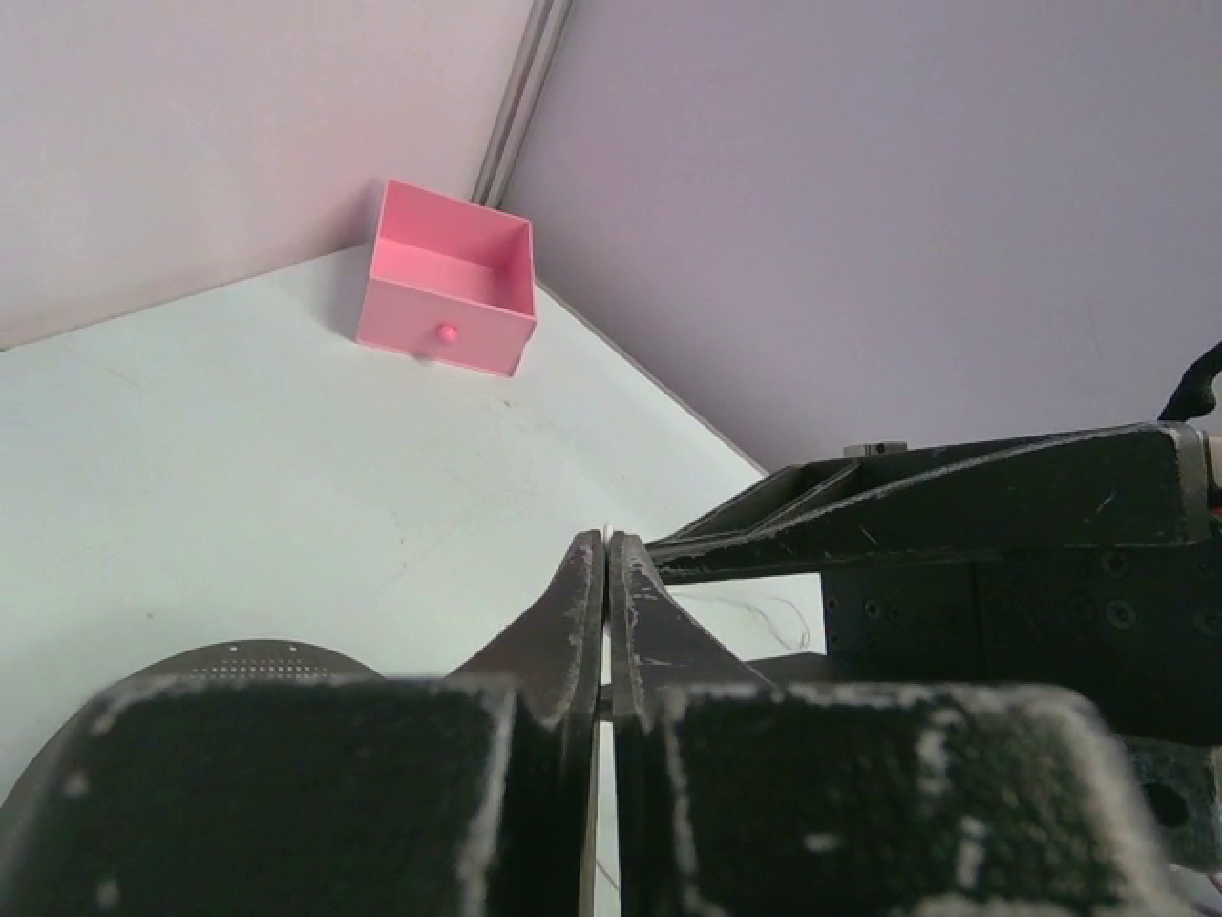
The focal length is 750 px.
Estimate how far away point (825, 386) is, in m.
0.78
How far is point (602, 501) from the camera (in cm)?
67.5
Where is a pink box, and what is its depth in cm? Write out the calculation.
Location: (451, 272)
Endpoints: (372, 261), (534, 297)
Size in the image = sqrt((534 - 372)**2 + (297 - 261)**2) = 166 px
Real size ~ 17.3 cm
Depth = focal length * real size / size in the image = 750 * 17.3 / 166 = 78.2 cm
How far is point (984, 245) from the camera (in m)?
0.64
